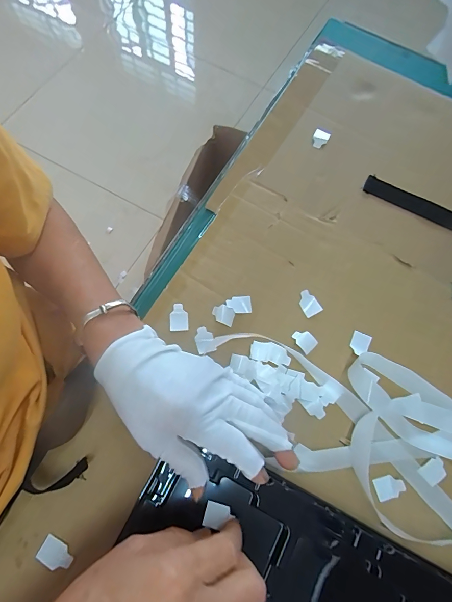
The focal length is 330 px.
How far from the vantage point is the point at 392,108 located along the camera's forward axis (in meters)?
0.435

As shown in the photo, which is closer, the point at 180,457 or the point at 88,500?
the point at 180,457

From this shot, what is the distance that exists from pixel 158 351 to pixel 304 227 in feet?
0.690

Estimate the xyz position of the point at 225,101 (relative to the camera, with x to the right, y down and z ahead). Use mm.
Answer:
(-1, -1050, 1743)

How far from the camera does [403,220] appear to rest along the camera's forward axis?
1.228 feet

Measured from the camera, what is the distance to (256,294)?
1.136 feet

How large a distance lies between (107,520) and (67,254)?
0.761 ft

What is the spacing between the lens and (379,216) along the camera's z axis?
37.5 cm

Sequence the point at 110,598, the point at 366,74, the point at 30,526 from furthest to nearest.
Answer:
the point at 366,74 > the point at 30,526 > the point at 110,598

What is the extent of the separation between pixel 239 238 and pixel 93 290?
0.159 meters

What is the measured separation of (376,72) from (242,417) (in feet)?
1.584

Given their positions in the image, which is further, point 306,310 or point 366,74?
point 366,74

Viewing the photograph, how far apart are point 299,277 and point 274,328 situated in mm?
61

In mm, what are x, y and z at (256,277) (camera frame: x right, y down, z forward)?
(33, -25, 351)

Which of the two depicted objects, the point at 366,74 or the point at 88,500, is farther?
the point at 366,74

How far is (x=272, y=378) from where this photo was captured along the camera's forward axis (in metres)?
0.315

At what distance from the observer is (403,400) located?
29.5cm

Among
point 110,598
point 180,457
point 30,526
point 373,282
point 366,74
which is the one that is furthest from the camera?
point 366,74

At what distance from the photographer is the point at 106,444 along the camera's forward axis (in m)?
0.296

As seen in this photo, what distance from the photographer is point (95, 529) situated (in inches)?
10.77

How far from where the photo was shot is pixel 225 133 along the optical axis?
93.7cm

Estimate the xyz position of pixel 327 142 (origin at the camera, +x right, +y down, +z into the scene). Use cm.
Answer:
(12.4, -19.3, 40.5)

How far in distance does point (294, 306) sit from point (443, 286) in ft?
0.521
